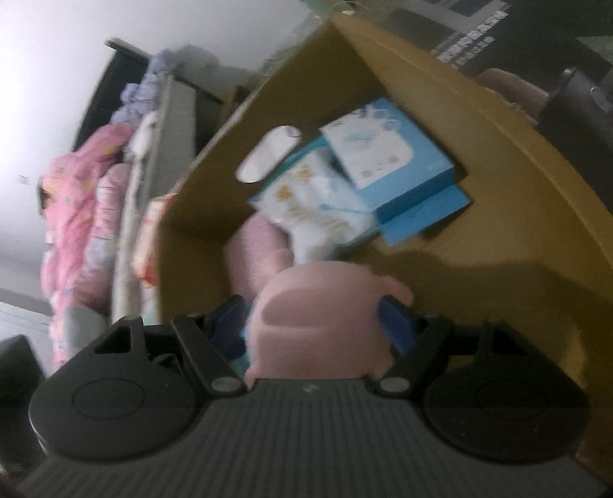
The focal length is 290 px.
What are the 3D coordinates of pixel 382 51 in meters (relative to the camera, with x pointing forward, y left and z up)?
(0.141, -0.041, 0.110)

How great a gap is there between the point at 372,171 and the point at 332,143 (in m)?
0.050

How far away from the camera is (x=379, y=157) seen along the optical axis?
0.214 m

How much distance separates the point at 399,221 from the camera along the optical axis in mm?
202

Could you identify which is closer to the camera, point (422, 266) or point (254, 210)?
point (422, 266)

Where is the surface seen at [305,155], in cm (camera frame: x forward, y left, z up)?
(25.9, 0.7, 7.5)

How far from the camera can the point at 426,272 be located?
195mm

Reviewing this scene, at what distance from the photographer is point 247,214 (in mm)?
309

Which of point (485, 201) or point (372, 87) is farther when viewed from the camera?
point (372, 87)

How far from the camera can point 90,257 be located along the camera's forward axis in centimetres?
72.6

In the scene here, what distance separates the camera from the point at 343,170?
231mm

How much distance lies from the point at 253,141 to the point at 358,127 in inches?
3.77

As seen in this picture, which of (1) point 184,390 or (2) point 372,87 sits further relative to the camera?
(2) point 372,87

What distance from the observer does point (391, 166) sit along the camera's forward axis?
0.206 m

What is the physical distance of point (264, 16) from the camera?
131.9 centimetres

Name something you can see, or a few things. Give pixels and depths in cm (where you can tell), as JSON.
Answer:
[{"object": "plush toy", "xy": [317, 318]}, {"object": "box", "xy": [498, 238], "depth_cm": 16.6}]

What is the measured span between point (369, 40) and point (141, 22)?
1.798 metres

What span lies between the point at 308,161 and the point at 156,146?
0.976m
